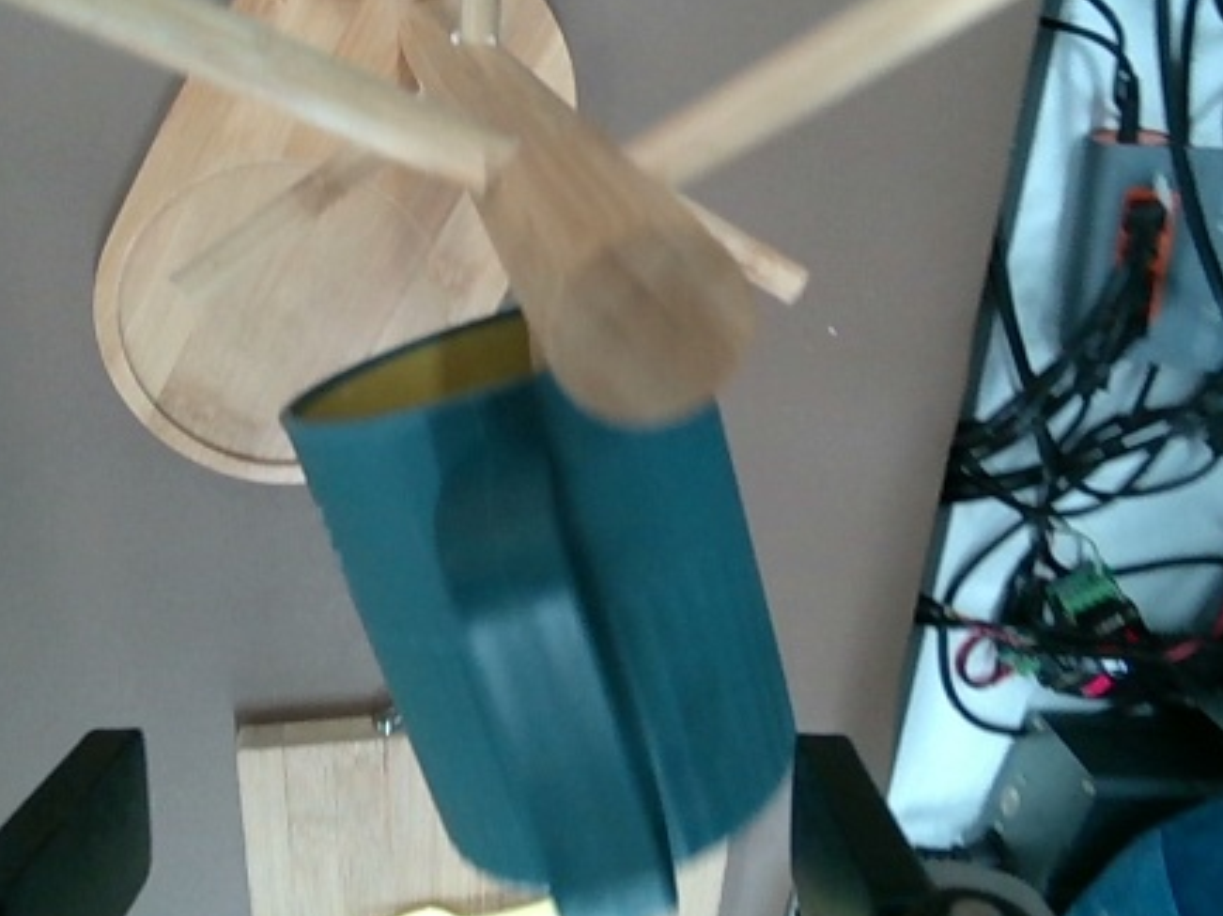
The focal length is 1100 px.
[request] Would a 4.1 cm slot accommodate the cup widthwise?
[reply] No
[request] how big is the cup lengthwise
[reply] About 9.7 cm
